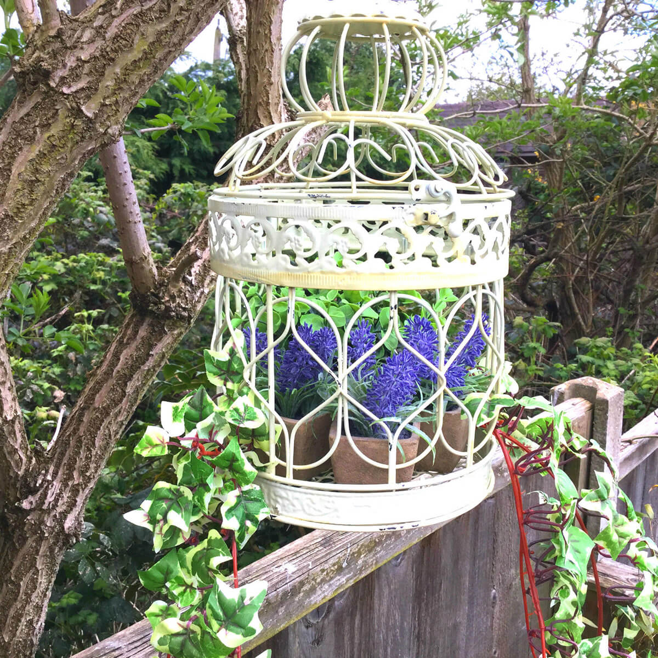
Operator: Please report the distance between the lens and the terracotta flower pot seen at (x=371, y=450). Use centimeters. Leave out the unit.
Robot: 74.1
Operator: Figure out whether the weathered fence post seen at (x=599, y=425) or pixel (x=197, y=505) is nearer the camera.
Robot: pixel (x=197, y=505)
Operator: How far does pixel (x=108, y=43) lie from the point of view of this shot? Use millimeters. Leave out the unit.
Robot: 757
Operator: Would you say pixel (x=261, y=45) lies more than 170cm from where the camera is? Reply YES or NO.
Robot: NO
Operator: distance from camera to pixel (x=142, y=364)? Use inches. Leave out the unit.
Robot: 39.0
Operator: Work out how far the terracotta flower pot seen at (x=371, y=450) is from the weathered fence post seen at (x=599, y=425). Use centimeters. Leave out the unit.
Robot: 55.4
